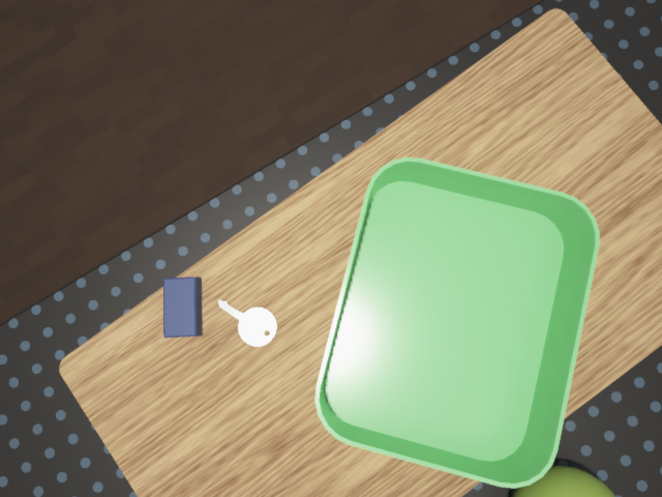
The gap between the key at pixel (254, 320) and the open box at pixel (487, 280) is 4 centimeters.
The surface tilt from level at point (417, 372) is 0°.
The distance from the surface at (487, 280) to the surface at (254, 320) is 16 centimeters.
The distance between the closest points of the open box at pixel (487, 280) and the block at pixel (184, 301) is 8 centimeters.
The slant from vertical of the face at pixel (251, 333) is 90°.
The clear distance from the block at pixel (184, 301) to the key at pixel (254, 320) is 1 centimeter.
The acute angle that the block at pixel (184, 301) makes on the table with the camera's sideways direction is 87°.
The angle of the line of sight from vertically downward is 8°.
